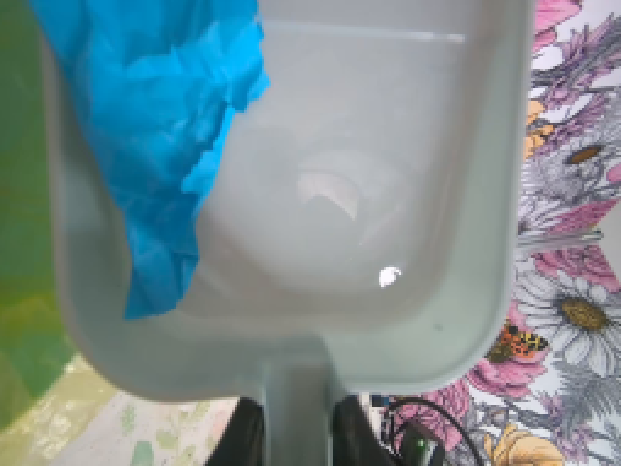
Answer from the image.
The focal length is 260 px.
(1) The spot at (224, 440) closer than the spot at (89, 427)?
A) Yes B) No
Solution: A
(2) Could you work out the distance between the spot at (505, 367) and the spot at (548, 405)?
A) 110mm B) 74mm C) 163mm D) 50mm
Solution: A
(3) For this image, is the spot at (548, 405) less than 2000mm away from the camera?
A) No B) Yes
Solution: B
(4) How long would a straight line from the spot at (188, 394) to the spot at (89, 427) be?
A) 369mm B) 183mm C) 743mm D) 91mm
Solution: A
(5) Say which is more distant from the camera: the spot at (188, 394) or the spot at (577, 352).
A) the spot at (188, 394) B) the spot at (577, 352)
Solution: B
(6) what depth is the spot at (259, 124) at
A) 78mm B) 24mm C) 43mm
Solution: A
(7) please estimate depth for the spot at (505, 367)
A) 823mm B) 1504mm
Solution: A
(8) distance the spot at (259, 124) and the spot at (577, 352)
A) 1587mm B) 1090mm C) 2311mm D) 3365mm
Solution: B
